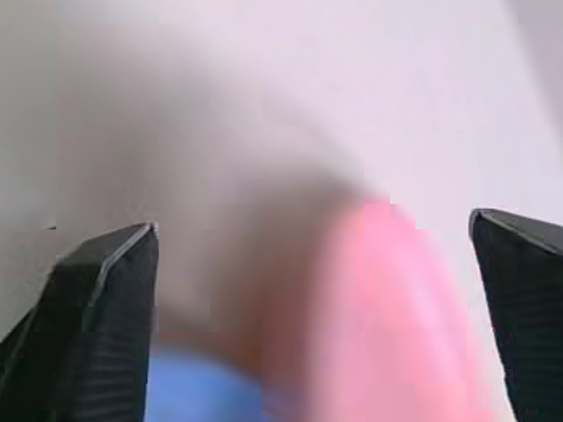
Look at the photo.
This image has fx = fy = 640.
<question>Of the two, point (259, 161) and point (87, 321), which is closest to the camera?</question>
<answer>point (87, 321)</answer>
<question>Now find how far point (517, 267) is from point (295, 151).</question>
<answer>15.0 centimetres</answer>
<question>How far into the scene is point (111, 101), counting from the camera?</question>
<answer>17.5 centimetres</answer>
